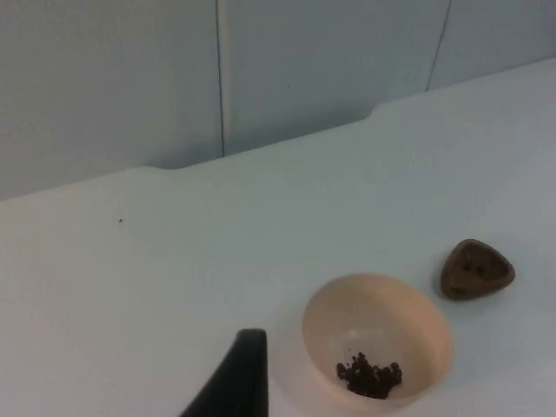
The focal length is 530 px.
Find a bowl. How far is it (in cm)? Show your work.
Pixel: (373, 314)
Edge pixels: (315, 369), (436, 308)
Size in the image = sqrt((436 - 315)^2 + (369 - 308)^2) = 136 px
Real size: about 14.0 cm
Depth = focal length * real size / size in the image = 530 * 14.0 / 136 = 54.6 cm
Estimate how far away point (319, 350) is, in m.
0.561
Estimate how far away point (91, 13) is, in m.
0.595
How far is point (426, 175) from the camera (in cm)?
80.1
